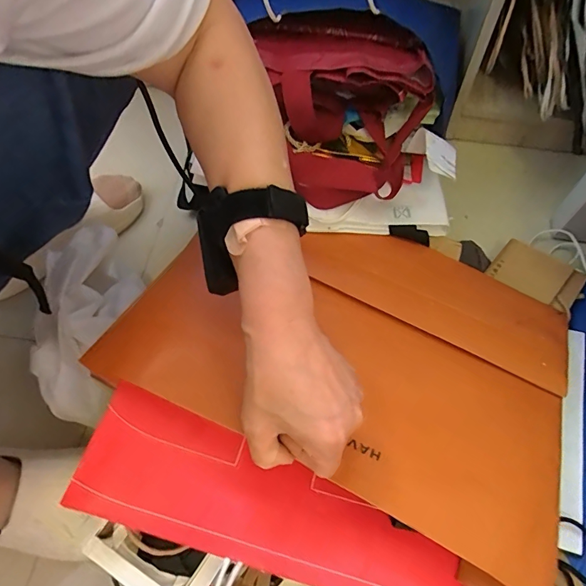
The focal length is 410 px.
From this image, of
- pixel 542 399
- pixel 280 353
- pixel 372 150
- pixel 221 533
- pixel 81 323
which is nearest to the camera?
pixel 280 353

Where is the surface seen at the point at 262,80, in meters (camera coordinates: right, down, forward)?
(-0.021, -0.147, 0.288)

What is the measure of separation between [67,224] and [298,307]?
0.240 metres

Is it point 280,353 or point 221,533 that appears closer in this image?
point 280,353

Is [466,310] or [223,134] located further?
[466,310]

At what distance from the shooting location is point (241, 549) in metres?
0.330

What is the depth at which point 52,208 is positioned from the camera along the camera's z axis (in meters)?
0.357

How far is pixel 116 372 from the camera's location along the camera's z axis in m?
0.345

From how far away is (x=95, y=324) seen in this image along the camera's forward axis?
443mm

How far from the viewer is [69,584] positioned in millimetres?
427

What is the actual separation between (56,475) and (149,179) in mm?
416

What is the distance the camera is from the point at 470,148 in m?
0.682

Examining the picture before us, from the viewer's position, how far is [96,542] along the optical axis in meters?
0.363

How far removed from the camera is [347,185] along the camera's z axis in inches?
18.53

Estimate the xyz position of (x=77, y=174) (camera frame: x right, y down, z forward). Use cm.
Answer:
(-17.2, -9.4, 33.6)

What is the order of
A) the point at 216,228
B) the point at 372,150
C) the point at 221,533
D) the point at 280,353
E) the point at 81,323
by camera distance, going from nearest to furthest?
1. the point at 280,353
2. the point at 216,228
3. the point at 221,533
4. the point at 81,323
5. the point at 372,150

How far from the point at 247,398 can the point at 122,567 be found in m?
0.227

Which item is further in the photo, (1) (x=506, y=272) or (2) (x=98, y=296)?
(1) (x=506, y=272)

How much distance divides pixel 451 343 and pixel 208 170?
297mm

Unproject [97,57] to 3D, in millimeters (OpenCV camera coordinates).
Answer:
(-116, -140, 252)

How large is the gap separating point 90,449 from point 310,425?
0.690 ft

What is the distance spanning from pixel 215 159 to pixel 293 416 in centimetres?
17.9

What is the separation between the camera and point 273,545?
330mm
